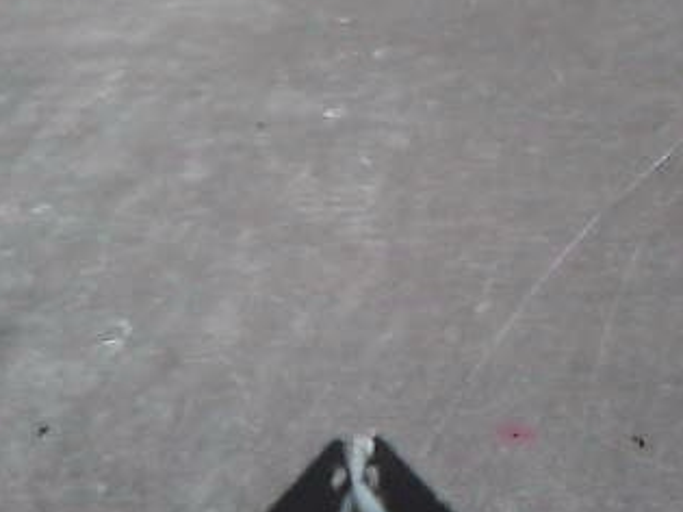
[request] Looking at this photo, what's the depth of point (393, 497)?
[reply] I'd say 10.9 centimeters.
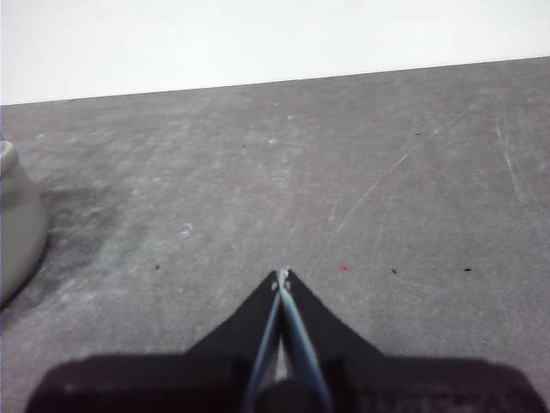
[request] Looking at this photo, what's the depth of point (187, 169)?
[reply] I'd say 48.1 centimeters.
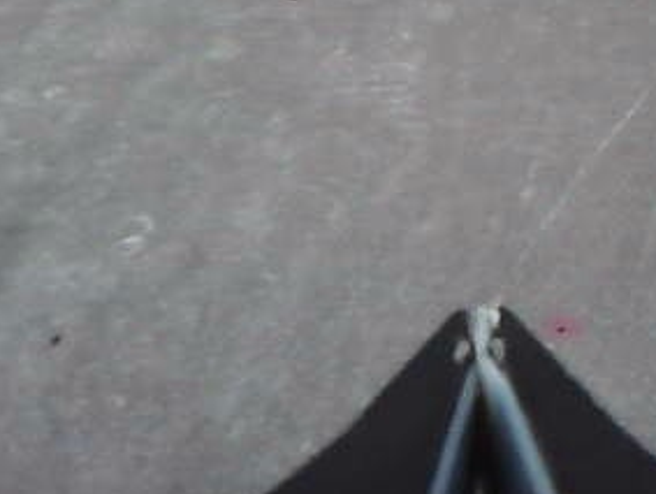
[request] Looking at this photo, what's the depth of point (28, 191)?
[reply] I'd say 42.0 centimeters.
